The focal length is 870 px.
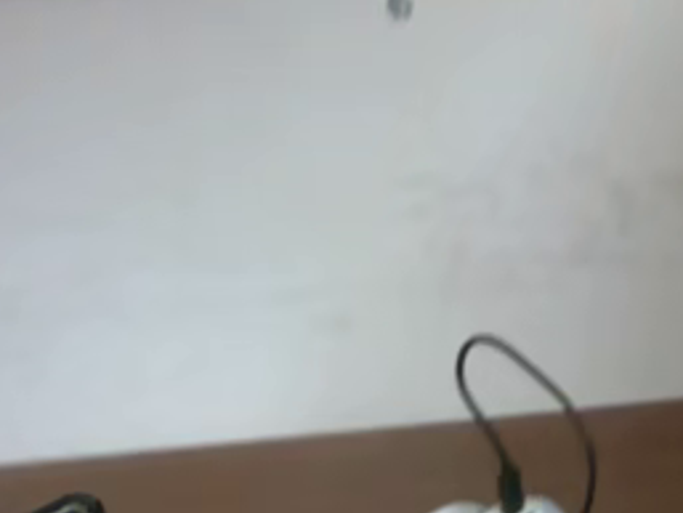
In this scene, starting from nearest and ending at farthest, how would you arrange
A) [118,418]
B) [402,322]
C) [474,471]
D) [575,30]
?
1. [575,30]
2. [474,471]
3. [402,322]
4. [118,418]

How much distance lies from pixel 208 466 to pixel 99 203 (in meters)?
0.219

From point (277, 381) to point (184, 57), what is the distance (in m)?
0.259

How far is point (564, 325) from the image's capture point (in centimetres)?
67.5

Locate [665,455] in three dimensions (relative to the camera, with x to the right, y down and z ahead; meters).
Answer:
(0.242, 0.151, 0.618)

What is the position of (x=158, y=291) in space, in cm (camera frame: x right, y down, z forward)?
(-13.4, 2.6, 70.7)

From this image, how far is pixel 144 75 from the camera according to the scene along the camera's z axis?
65.6cm

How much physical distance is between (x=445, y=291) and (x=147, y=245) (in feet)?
0.742

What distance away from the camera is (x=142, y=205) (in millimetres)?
687

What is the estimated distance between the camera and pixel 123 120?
66.8 cm

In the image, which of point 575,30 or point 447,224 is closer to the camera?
point 575,30

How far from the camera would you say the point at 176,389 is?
73.2 centimetres

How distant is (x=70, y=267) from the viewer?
0.709m

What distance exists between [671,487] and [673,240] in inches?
7.47

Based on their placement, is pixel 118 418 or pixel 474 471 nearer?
pixel 474 471

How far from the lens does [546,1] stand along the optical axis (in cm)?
60.3

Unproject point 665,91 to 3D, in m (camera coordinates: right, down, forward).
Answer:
(0.241, -0.123, 0.609)

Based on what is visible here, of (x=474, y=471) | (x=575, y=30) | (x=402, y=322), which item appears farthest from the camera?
(x=402, y=322)

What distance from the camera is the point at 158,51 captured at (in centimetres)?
64.9

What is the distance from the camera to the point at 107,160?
0.679 metres

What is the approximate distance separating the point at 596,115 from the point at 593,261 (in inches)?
4.56

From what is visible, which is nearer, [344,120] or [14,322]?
[344,120]

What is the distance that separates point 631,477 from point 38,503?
441mm
